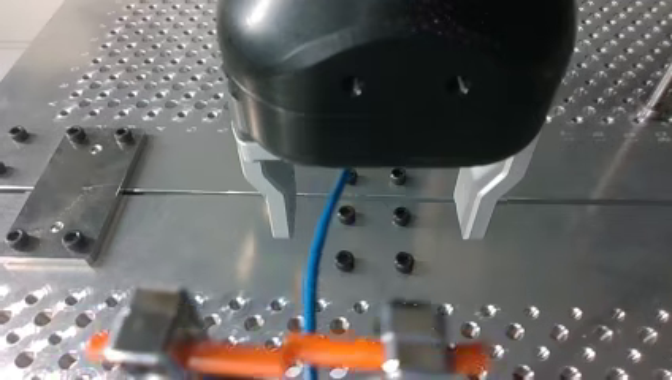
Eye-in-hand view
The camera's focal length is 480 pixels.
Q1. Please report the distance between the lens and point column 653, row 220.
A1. 262 mm

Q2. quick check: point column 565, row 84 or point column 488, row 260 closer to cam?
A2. point column 488, row 260

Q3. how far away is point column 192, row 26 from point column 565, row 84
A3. 290 mm

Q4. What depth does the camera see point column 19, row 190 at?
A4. 281 mm

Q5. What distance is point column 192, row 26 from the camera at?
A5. 395 mm

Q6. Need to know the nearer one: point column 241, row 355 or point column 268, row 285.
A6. point column 241, row 355

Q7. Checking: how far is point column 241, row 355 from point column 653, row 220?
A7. 279 mm

